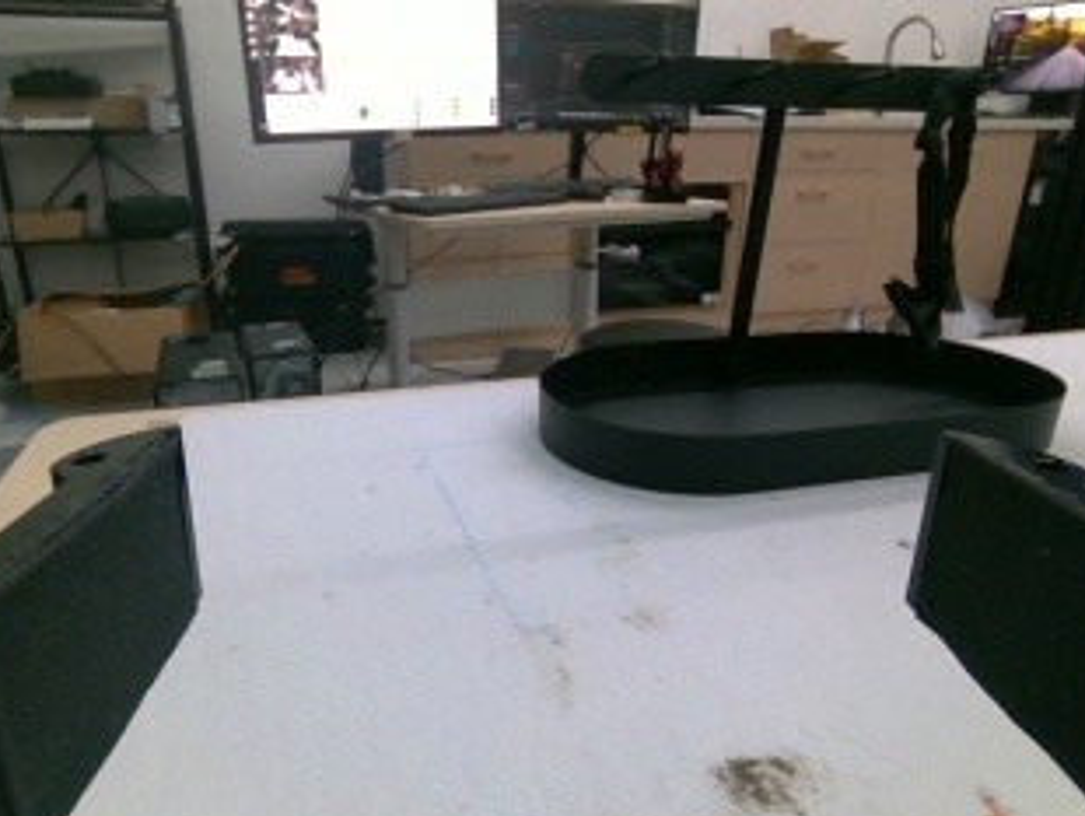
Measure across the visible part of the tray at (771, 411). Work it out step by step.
Physical size ≈ 28.5 cm
Opposite edges: (540, 425), (1060, 398)
Size in the image = √((1060 − 540)² + (425 − 398)²) = 521 px
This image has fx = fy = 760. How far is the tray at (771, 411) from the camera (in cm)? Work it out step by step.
Depth = focal length × physical size / size in the image = 760 × 28.5 / 521 = 41.6 cm
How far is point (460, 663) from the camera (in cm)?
24.1
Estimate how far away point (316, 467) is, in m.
0.38
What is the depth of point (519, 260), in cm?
259.4
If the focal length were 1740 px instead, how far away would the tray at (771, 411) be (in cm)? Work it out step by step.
Depth = focal length × physical size / size in the image = 1740 × 28.5 / 521 = 95.2 cm
